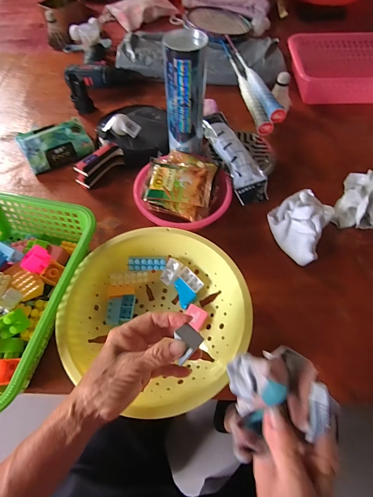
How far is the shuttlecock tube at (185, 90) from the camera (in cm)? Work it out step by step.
Edges: (186, 28), (180, 151)
Actual span ≈ 21.4 cm
Span in the image = √((186 - 180)² + (151 - 28)²) = 123 px
Focal length ≈ 290 px
Depth = focal length · actual span / span in the image = 290 · 21.4 / 123 = 50.5 cm
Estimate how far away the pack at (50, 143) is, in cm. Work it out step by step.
Edges: (24, 155), (87, 134)
Actual span ≈ 14.0 cm
Span in the image = √((87 - 24)² + (155 - 134)²) = 66 px
Depth = focal length · actual span / span in the image = 290 · 14.0 / 66 = 61.5 cm
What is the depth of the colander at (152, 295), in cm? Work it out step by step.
Edges: (54, 323), (252, 323)
Actual span ≈ 28.3 cm
Span in the image = 252 - 54 = 198 px
Depth = focal length · actual span / span in the image = 290 · 28.3 / 198 = 41.4 cm
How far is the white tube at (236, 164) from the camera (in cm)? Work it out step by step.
Edges: (213, 114), (260, 201)
Actual span ≈ 19.1 cm
Span in the image = √((260 - 213)² + (201 - 114)²) = 99 px
Depth = focal length · actual span / span in the image = 290 · 19.1 / 99 = 55.9 cm
